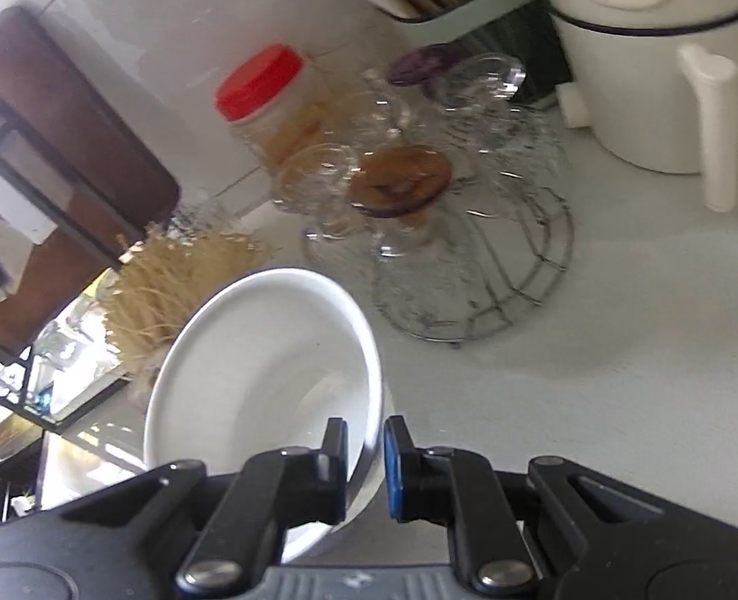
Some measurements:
Looking through the camera, pixel x=431, y=466 is about 10 centimeters away.
Going straight from pixel x=264, y=483 to the white electric pot near x=649, y=61 covers 32 centimeters.
The depth of the white electric pot near x=649, y=61 is 25 centimeters.
The depth of pixel x=235, y=312 is 19 centimeters.
The distance from the camera to pixel x=292, y=121 is 42 centimeters.
Seen from the camera, pixel x=139, y=341 lies at a depth of 38 centimeters.
Pixel x=264, y=483 sits 8 centimeters from the camera.
Looking through the camera, pixel x=253, y=328 is about 19 centimeters away.
